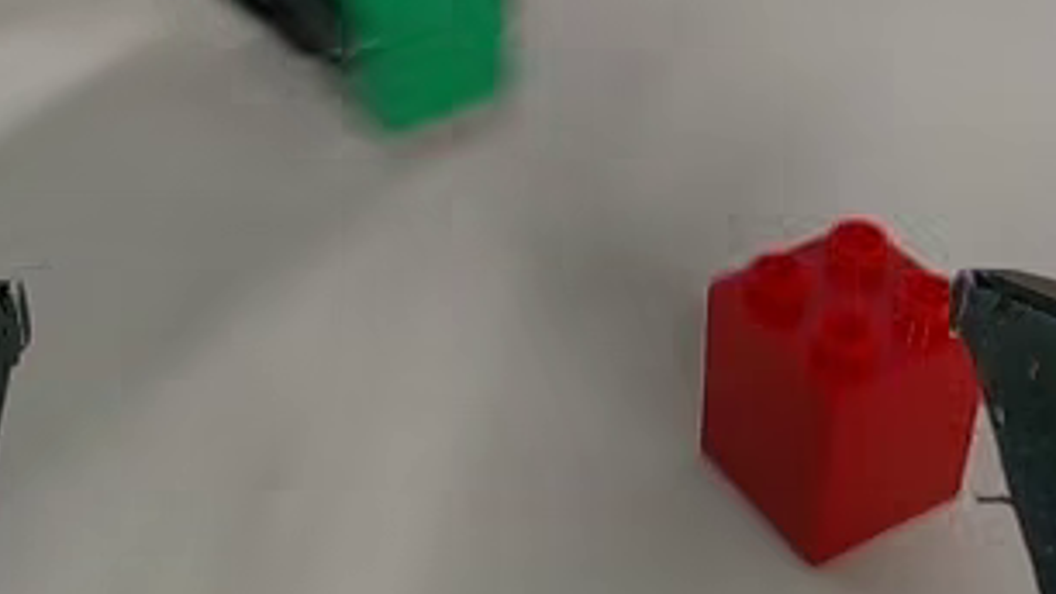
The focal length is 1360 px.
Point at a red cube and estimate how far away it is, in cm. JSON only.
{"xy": [829, 388], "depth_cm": 19.5}
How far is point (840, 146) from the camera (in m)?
0.306
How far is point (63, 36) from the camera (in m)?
0.375
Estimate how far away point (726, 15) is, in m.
0.360
